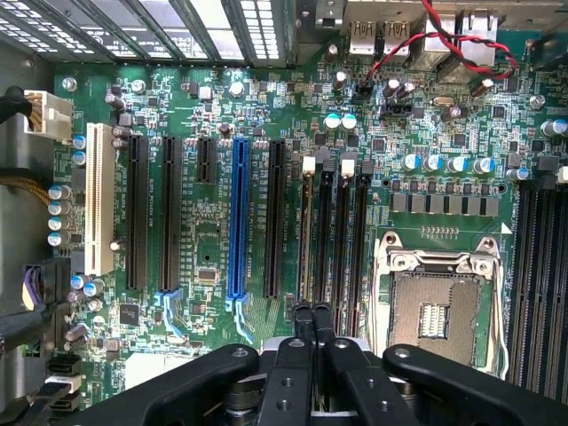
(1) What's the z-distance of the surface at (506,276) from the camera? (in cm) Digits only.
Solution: 20.2
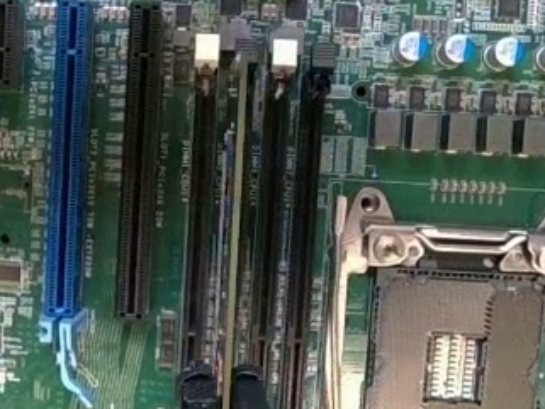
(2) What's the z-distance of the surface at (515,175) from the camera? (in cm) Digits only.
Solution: 20.7
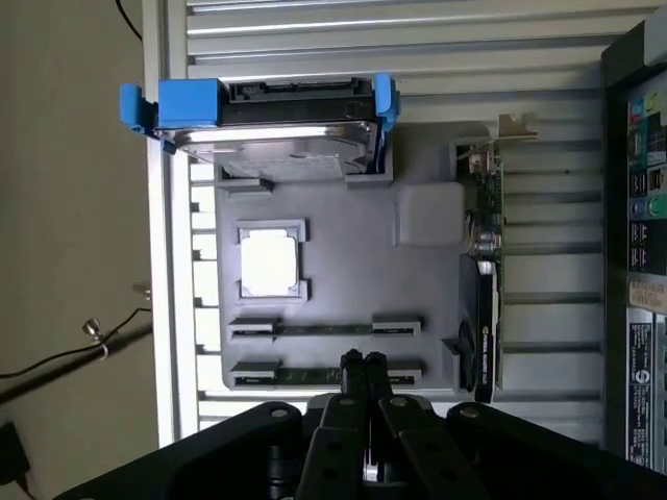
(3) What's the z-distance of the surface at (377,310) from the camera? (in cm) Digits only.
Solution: 32.0
